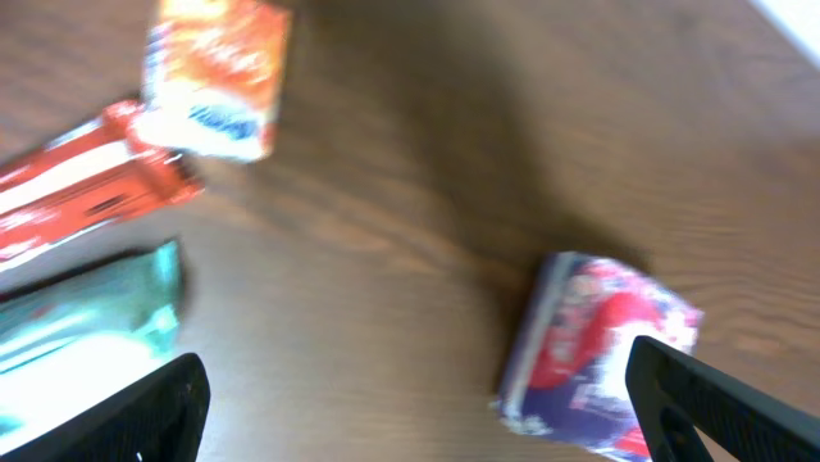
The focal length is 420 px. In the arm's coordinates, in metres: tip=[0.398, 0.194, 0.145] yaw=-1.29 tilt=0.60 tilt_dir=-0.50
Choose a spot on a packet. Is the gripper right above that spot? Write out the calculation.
Packet: pixel (218, 39)
Spot straight below the gripper: (289, 287)
Offset right in the picture ≈ -0.038 m
Offset up in the picture ≈ 0.115 m
Picture right, in the arm's axes = (cos(yaw), sin(yaw)) = (cos(-1.29), sin(-1.29)) = (0.277, -0.961)
Picture up, in the arm's axes = (-sin(yaw), cos(yaw)) = (0.961, 0.277)
Move = offset right × picture right + offset up × picture up = -0.038 × (0.277, -0.961) + 0.115 × (0.961, 0.277) = (0.100, 0.068) m
Target = tip + move = (0.398, 0.194) + (0.100, 0.068) = (0.498, 0.262) m
Distance to move = √(0.100² + 0.068²) = 0.121 m
Lined up (within 0.02 m)? 0.121 ≥ 0.02, so no
